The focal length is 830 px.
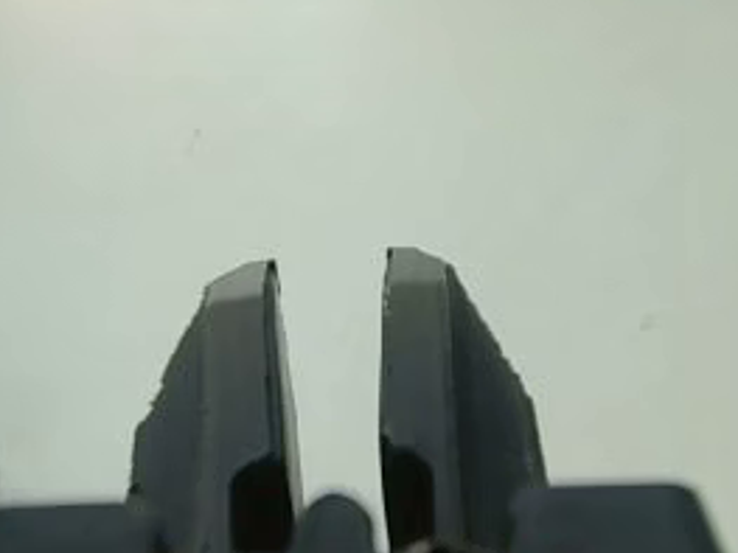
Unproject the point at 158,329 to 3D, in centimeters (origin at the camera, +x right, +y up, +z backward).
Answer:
(-5.9, -1.5, -23.4)

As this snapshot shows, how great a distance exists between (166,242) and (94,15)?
0.19m

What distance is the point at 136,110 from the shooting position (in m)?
0.33

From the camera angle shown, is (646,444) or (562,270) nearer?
(646,444)

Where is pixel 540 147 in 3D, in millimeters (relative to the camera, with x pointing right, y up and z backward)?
(62, 47, -304)

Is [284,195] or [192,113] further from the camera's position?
[192,113]

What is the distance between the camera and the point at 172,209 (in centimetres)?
27.8

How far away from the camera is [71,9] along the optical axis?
0.41 meters

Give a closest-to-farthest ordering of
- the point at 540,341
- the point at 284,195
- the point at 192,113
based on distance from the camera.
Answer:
1. the point at 540,341
2. the point at 284,195
3. the point at 192,113

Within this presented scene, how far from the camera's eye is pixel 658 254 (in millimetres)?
256

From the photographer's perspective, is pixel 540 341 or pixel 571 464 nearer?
pixel 571 464

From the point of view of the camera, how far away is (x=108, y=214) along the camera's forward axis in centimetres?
27.6

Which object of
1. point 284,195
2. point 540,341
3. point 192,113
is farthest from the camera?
point 192,113

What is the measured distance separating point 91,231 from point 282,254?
0.06 metres

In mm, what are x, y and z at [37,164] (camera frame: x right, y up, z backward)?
(-120, 41, -301)

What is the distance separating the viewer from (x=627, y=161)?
0.972 feet

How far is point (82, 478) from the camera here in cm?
19.4

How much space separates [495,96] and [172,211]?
0.454 ft

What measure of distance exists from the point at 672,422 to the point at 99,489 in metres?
0.14

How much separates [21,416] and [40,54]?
0.713 feet

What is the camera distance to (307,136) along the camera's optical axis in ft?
1.03

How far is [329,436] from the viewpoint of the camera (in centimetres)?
20.3
